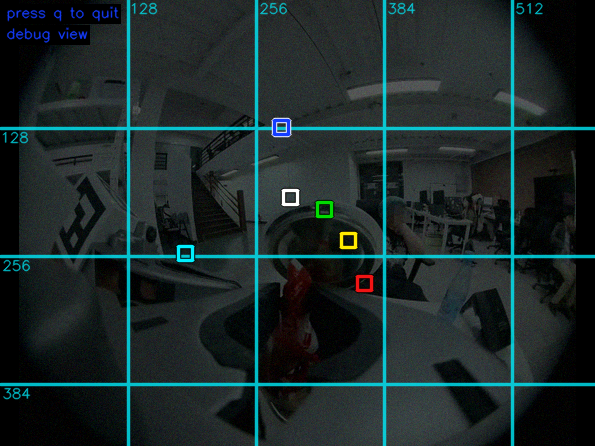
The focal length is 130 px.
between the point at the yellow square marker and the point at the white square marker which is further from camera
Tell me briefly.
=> The point at the white square marker, it's more distant.
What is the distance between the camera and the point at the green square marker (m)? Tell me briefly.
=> The depth is 0.10 meters.
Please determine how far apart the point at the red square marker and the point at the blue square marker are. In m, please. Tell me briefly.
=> Somewhere around 2.92 meters.
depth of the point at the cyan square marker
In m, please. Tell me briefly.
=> It's 2.17 meters away.
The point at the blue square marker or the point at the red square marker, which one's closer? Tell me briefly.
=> That would be the point at the red square marker.
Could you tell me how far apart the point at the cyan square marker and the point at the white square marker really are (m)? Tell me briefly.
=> Estimated: 3.29 meters.
